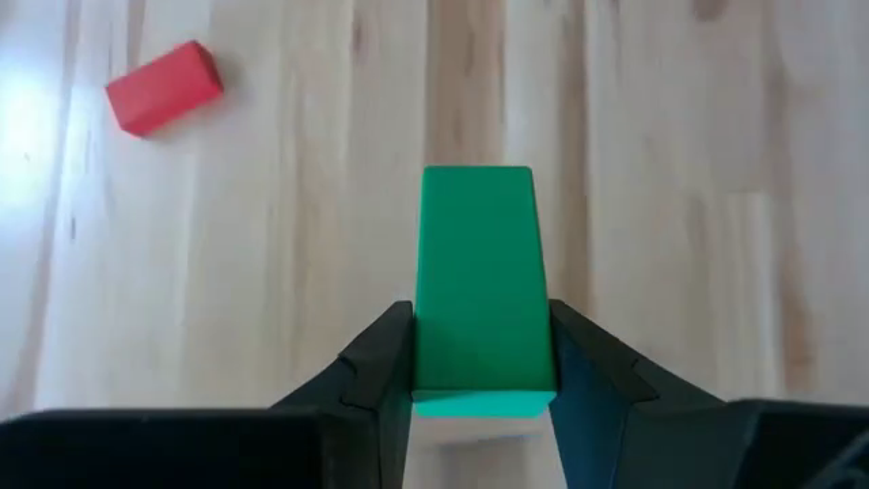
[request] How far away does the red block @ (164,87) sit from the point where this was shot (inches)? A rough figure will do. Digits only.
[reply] 10
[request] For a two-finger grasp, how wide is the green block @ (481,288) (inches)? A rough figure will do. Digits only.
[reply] 1
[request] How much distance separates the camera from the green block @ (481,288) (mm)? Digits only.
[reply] 100
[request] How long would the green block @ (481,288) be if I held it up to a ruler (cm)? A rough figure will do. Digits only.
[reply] 6
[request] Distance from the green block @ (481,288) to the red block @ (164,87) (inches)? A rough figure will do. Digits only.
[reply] 10
